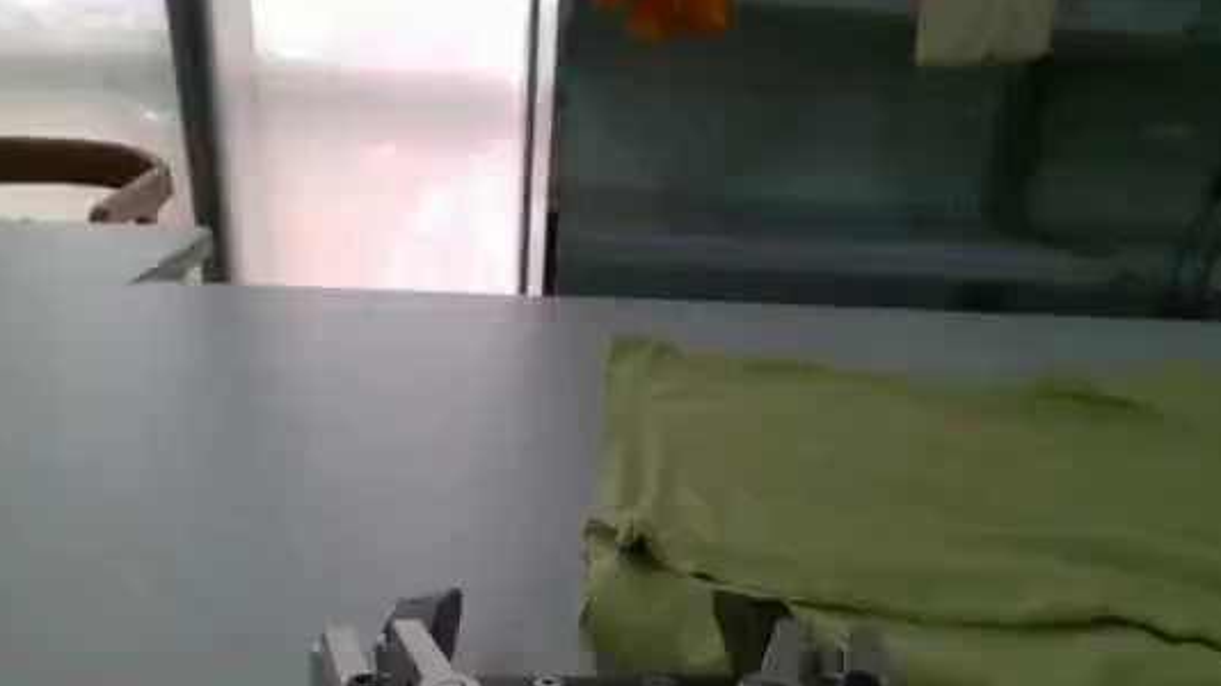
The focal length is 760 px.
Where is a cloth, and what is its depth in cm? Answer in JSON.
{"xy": [977, 26], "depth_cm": 103.9}
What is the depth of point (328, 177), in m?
1.645
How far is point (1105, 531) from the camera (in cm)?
31.7
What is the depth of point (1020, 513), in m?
0.329
